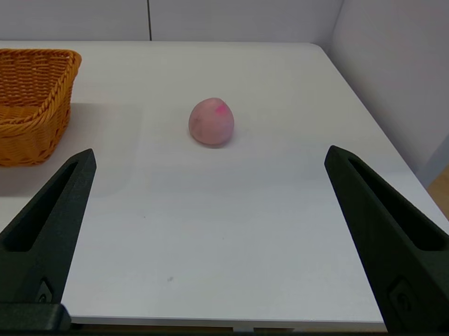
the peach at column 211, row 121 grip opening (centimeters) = 5.8
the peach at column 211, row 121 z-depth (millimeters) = 373
